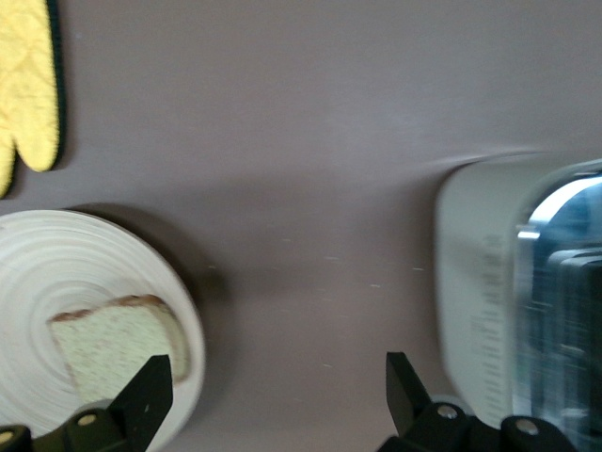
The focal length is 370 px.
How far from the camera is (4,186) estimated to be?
391 millimetres

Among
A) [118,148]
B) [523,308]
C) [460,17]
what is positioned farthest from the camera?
[118,148]

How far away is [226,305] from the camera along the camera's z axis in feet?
1.36

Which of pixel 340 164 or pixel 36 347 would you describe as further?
pixel 36 347

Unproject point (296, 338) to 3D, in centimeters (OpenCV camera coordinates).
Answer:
(-0.7, 12.6, 41.4)

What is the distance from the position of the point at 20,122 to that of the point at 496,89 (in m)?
0.48

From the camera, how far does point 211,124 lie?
1.239 ft

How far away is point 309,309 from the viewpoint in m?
0.41

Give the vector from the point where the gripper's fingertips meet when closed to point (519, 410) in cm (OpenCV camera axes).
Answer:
(14.5, 5.3, 6.0)

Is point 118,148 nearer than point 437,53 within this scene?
No

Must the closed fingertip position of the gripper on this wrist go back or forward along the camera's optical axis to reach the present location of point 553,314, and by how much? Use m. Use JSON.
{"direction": "forward", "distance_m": 0.043}

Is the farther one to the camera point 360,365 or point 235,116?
point 360,365

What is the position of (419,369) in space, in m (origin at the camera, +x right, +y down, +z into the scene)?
(0.131, 0.161, 0.411)

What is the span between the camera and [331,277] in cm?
39.9

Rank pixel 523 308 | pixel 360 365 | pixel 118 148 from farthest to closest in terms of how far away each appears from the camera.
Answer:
pixel 360 365 > pixel 118 148 > pixel 523 308

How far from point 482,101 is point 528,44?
64 millimetres

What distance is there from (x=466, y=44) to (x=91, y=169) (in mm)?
407

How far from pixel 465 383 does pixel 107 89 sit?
0.45m

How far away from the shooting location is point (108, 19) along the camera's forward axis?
1.199 feet

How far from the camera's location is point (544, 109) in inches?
13.91

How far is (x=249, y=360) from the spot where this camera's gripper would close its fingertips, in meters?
0.28

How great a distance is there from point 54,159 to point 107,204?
0.229 ft

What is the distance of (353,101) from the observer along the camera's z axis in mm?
364

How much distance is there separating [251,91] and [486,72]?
9.13 inches

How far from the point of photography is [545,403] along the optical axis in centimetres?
21.7

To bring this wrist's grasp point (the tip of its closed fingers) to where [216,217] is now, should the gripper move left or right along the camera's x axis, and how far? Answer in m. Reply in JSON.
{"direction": "left", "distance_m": 0.083}

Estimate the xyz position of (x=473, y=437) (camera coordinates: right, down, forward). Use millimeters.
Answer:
(46, 57, 98)
